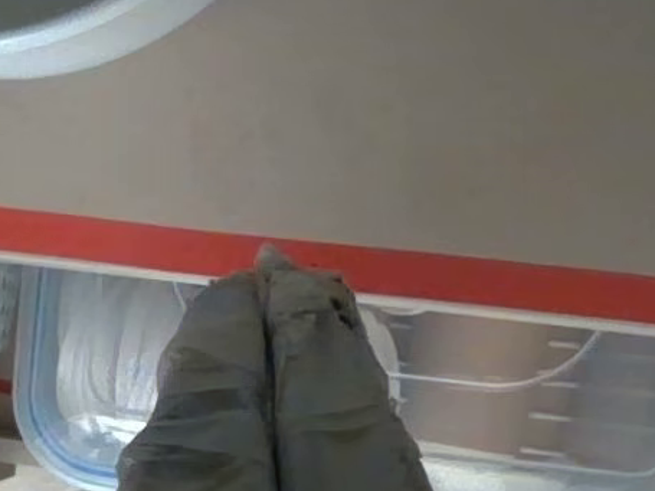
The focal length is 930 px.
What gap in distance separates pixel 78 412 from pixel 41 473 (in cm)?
33.0

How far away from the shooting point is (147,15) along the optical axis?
14.4 centimetres

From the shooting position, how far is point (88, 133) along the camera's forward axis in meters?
0.198

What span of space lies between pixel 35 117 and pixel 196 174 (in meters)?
0.038

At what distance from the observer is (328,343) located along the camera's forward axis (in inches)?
4.29

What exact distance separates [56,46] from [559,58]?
106mm

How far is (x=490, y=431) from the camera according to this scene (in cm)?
38.2

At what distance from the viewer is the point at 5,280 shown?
561mm

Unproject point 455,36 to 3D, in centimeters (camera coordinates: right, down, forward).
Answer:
(2.5, -4.2, 20.1)

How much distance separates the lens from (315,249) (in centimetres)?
19.2

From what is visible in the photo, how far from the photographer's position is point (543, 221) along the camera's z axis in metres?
0.195

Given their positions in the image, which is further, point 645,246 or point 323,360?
point 645,246

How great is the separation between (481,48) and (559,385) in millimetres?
216

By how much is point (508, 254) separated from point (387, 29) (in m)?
0.053

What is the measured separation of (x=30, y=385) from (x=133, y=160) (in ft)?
0.740

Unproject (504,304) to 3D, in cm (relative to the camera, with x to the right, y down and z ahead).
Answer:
(3.4, 1.2, 19.1)

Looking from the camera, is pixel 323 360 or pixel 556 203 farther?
pixel 556 203

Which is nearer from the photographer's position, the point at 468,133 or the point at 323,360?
the point at 323,360

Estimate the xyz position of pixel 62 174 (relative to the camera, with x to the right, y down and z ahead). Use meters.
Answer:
(-0.057, -0.015, 0.196)

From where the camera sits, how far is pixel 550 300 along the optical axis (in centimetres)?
19.1

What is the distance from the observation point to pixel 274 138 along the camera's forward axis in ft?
0.649
